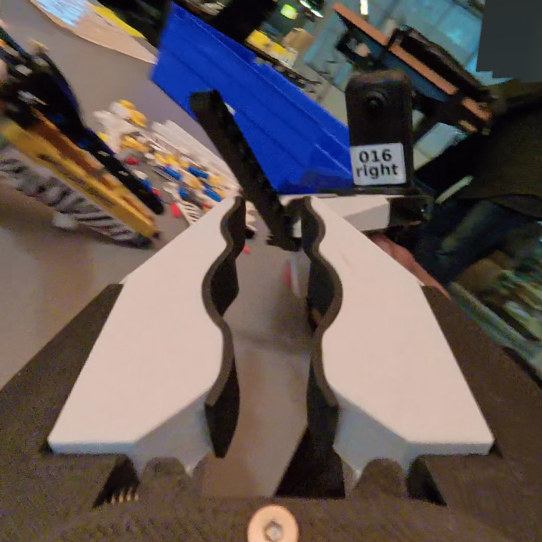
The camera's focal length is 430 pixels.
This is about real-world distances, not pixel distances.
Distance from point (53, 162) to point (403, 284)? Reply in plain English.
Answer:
The estimated distance from point (53, 162) to point (403, 284) is 17.4 cm.
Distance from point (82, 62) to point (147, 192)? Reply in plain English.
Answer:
The estimated distance from point (82, 62) to point (147, 192) is 33.4 cm.
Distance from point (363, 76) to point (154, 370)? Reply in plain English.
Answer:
The estimated distance from point (363, 76) to point (154, 370) is 27.1 cm.
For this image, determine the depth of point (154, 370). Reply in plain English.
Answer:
From the viewpoint of this photo, point (154, 370) is 7.7 cm away.
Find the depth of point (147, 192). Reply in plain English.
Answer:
In camera coordinates, point (147, 192) has a depth of 24.4 cm.
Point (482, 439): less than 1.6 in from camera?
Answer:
No
